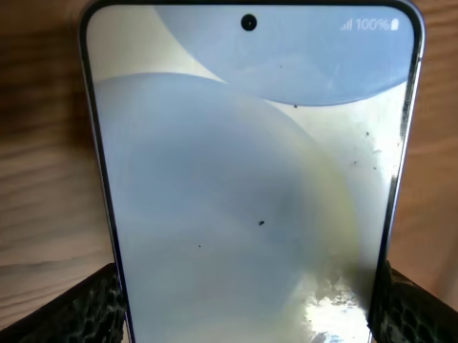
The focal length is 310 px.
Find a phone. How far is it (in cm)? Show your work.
Position in the image: (251, 93)
Opposite edges: (100, 171), (401, 171)
Apparent span = 401 - 100 = 301 px
Real span ≈ 7.2 cm
Distance from the camera = focal length · real span / apparent span = 310 · 7.2 / 301 = 7.4 cm
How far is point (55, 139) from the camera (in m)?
0.109
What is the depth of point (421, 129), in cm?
22.0
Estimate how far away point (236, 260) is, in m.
0.082
